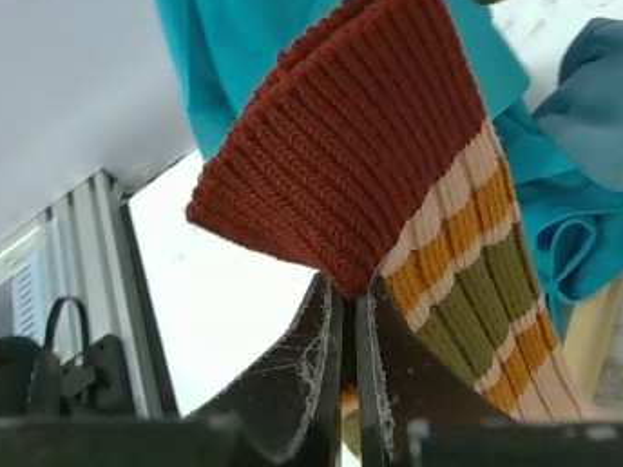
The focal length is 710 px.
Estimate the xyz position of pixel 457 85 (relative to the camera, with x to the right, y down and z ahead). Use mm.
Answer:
(29, -29, 138)

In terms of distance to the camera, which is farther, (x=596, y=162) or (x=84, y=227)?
(x=84, y=227)

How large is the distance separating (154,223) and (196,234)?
6.0 centimetres

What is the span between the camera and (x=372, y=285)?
135 mm

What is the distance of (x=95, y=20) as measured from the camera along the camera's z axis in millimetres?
653

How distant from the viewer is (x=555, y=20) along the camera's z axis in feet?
1.83

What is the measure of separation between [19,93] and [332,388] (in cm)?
67.0

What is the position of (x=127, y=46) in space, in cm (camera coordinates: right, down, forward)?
(-17.5, -18.0, 68.1)

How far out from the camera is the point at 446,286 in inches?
6.08

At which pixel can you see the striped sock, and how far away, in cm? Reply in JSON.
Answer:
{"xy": [383, 156], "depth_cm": 13.3}

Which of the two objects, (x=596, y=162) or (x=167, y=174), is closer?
(x=596, y=162)

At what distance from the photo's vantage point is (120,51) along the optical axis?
26.92 inches

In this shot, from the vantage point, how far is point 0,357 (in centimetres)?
48.0

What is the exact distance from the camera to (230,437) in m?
0.04

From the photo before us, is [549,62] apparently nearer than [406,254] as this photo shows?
No

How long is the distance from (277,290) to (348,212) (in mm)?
448

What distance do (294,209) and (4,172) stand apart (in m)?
0.69

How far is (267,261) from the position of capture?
598mm
